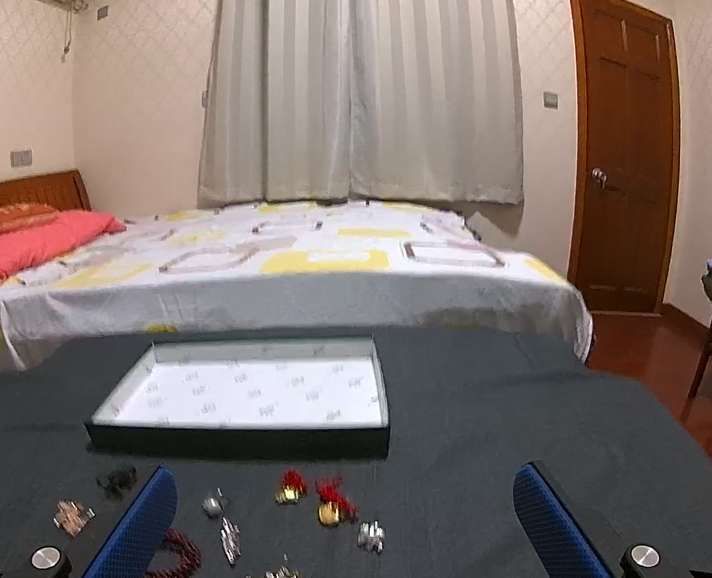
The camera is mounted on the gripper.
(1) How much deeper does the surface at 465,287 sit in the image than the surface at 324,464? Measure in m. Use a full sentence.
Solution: The difference in camera distance, the surface at 465,287 minus the surface at 324,464, is 0.38 metres.
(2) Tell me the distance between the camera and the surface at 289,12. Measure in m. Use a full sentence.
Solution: In this image, the depth of the surface at 289,12 is roughly 1.79 metres.
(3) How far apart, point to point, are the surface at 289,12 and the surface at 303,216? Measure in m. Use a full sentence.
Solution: The actual distance between the surface at 289,12 and the surface at 303,216 is close to 1.16 metres.
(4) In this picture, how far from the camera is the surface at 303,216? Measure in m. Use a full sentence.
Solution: The z-distance from the camera to the surface at 303,216 is 1.69 metres.
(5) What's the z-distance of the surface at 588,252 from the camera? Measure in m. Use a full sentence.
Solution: From where the picture was taken, the surface at 588,252 is about 2.18 metres away.
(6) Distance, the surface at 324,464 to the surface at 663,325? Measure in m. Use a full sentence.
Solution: The surface at 663,325 lies at a distance from the surface at 324,464 of about 2.66 metres.
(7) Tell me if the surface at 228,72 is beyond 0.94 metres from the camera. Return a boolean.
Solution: true
